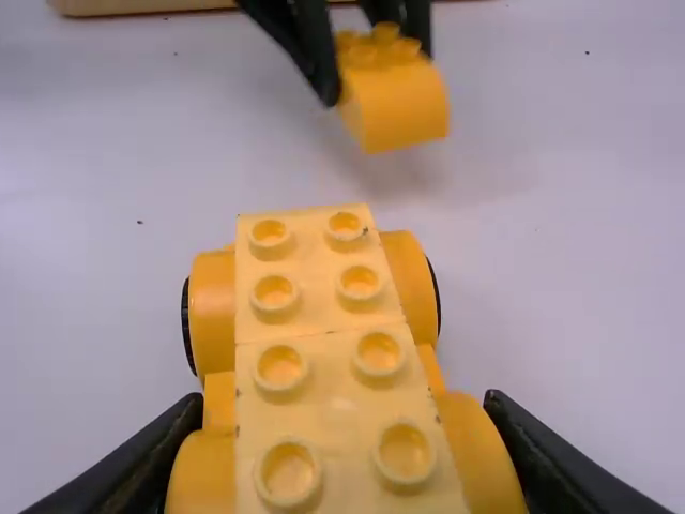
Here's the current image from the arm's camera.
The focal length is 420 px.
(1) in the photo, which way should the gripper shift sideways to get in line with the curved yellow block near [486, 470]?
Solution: right
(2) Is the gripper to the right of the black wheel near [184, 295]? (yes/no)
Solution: Yes.
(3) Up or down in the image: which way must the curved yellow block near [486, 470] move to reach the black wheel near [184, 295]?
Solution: up
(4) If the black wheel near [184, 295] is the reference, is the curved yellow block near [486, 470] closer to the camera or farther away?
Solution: closer
